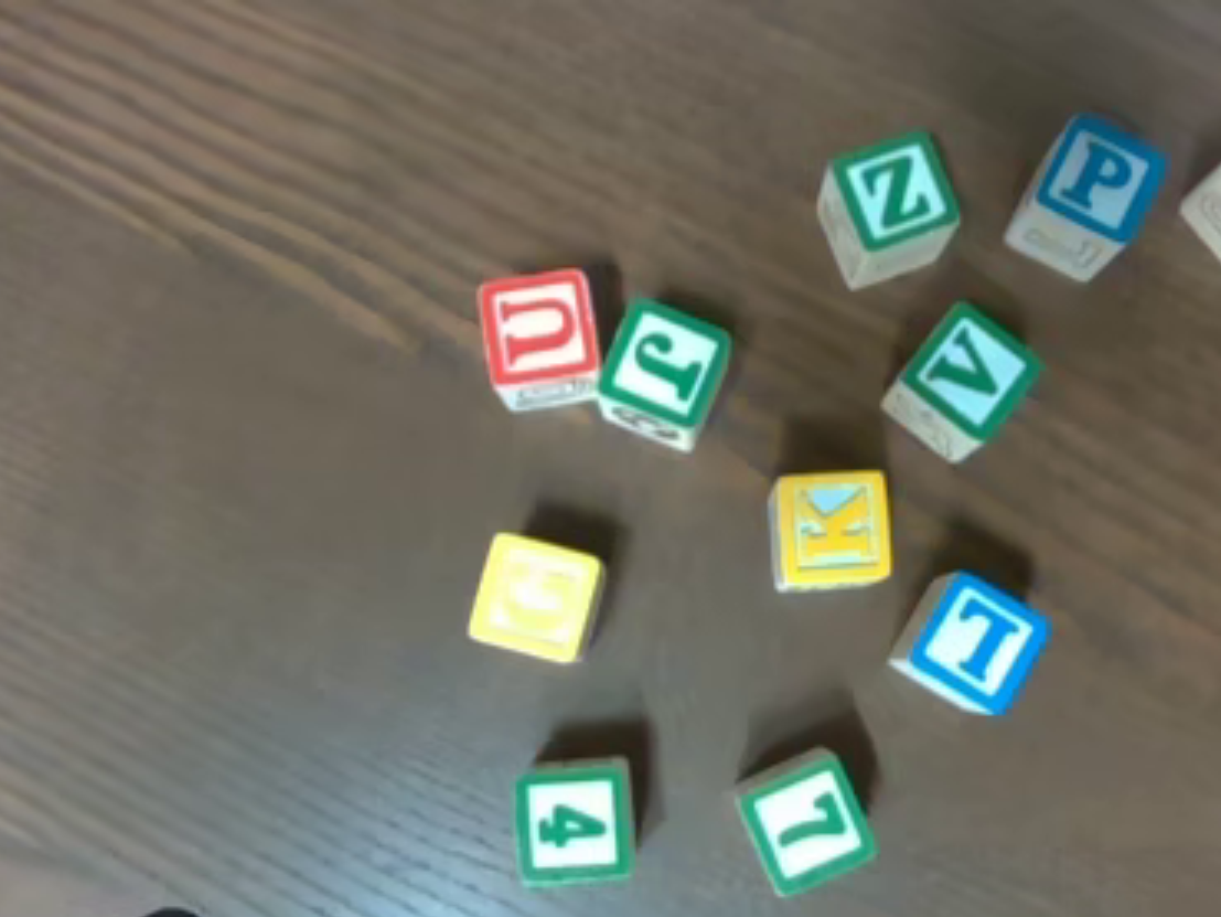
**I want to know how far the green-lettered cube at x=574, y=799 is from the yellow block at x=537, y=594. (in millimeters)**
around 56 millimeters

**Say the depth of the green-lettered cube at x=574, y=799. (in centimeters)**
around 29.1 centimeters

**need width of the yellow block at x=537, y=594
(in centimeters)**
around 3.2 centimeters

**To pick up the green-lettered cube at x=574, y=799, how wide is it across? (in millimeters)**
around 31 millimeters

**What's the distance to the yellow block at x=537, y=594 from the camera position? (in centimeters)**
around 29.4 centimeters

